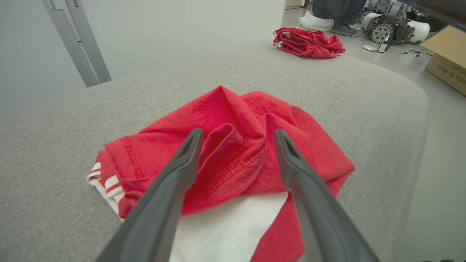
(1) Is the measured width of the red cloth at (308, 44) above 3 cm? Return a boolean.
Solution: True
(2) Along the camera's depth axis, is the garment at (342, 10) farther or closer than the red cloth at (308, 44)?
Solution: Farther.
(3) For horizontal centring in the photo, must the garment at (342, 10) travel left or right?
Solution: Left.
